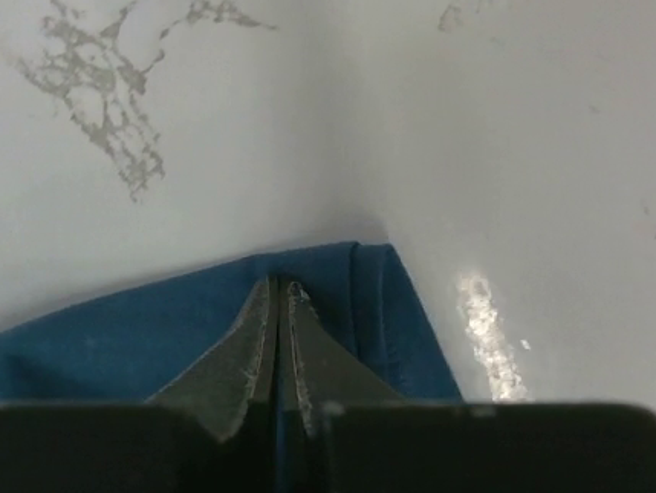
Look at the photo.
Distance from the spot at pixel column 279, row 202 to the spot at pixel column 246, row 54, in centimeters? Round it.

About 4 centimeters, straight-line.

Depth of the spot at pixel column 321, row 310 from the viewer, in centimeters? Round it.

Approximately 15 centimeters.

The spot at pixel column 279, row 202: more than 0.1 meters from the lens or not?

yes

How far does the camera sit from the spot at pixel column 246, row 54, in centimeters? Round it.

Roughly 15 centimeters from the viewpoint.

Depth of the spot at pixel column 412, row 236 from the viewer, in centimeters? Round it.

The camera is 15 centimeters from the spot at pixel column 412, row 236.

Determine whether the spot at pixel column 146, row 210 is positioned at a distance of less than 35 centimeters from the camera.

yes

